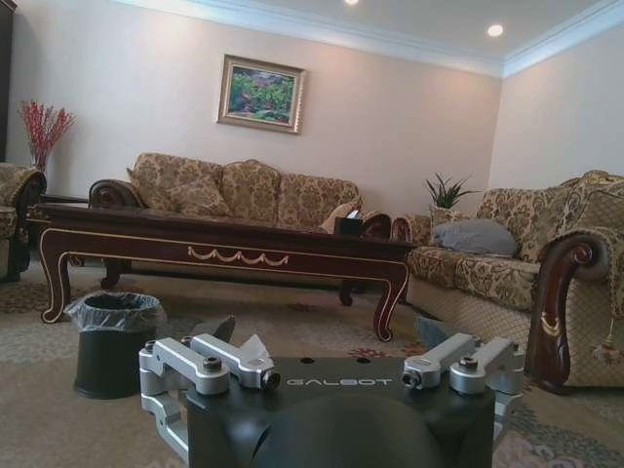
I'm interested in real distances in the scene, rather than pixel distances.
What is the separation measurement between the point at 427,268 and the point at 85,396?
6.388 feet

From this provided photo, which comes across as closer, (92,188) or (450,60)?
(92,188)

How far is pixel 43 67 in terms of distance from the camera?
3.379 meters

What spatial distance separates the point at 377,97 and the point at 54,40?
3054 mm

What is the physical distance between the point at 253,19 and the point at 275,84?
0.638 m

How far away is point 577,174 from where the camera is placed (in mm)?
3132

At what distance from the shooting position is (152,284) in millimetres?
2581

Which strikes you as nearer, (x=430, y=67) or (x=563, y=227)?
(x=563, y=227)

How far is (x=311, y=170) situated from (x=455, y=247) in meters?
1.903

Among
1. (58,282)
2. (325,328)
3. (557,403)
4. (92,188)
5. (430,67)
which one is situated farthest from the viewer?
(430,67)

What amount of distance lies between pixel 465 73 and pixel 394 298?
3282 millimetres

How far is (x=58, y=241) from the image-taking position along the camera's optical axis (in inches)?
63.61

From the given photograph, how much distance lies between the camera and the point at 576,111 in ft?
10.600

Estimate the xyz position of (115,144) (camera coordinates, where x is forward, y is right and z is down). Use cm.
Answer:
(354.2, -178.3, -85.6)

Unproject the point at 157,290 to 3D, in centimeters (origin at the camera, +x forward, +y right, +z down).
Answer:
(243.4, -95.4, 34.1)

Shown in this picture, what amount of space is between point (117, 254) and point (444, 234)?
188.8cm

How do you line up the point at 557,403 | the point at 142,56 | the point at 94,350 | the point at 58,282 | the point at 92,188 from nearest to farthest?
the point at 94,350 → the point at 557,403 → the point at 58,282 → the point at 92,188 → the point at 142,56

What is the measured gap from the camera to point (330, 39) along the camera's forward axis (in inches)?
150.29

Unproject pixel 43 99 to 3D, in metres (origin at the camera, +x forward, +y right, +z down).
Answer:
(3.401, -2.365, -1.228)

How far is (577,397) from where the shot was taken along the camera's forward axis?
4.907 ft

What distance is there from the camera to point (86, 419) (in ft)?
3.245

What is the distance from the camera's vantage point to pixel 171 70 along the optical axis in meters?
3.575

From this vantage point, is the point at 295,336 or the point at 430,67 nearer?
the point at 295,336
